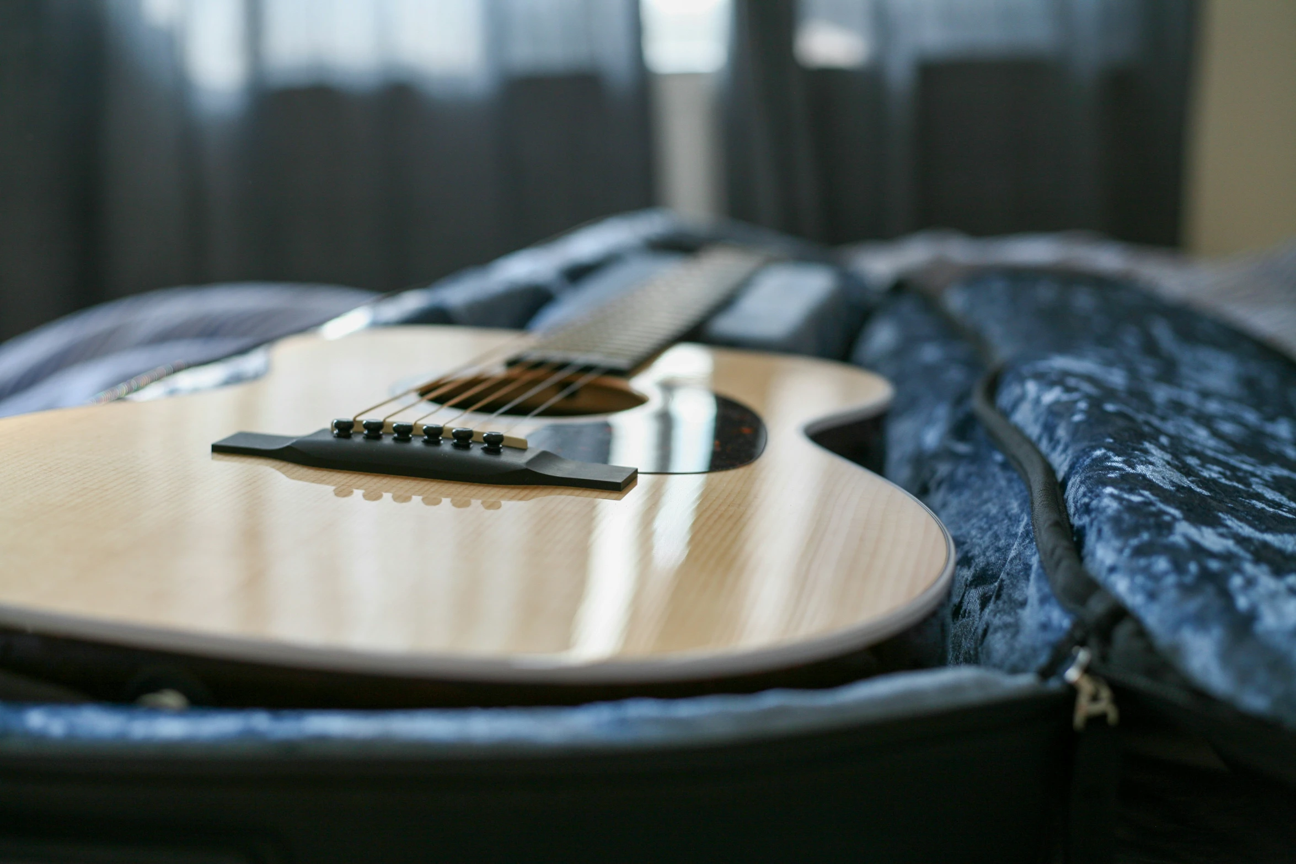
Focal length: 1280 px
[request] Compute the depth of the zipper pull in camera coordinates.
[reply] About 384 millimeters
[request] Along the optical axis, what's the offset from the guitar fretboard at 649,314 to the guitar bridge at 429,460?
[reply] About -278 millimeters
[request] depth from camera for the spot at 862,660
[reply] About 389 millimeters
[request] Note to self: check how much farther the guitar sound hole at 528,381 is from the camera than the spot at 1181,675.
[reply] About 245 millimeters
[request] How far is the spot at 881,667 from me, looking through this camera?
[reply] About 394 millimeters
